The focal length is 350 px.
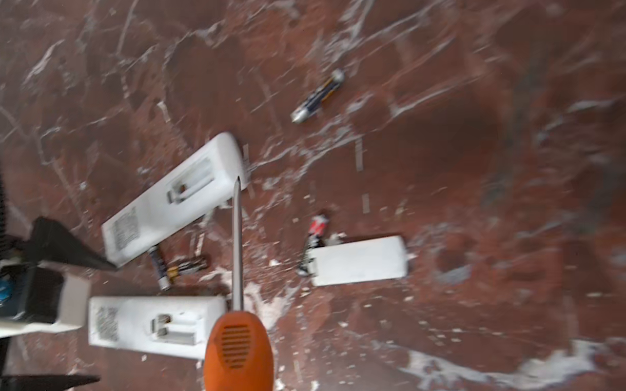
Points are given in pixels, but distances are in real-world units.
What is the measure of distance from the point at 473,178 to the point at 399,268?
6.5 cm

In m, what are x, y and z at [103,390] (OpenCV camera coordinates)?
(-0.230, 0.202, 0.327)

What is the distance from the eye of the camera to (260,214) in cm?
28.5

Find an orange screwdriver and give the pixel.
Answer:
(237, 369)

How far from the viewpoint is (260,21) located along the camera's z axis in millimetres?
314

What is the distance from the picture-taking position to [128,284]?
0.335m

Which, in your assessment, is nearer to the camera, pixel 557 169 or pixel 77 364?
pixel 557 169

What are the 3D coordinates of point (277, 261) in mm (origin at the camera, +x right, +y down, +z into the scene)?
(-29, 50, 272)

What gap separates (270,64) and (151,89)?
0.489ft

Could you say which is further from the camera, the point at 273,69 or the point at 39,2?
the point at 39,2

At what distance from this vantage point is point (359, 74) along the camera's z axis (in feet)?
0.889

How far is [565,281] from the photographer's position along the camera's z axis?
20.8cm

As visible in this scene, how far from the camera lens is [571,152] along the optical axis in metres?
0.218

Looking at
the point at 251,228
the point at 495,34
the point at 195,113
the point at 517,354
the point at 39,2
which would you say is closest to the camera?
the point at 517,354

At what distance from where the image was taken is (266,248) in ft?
0.912

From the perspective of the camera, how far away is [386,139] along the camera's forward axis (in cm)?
25.6

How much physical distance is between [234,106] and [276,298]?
162 millimetres

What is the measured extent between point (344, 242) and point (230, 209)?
104 millimetres
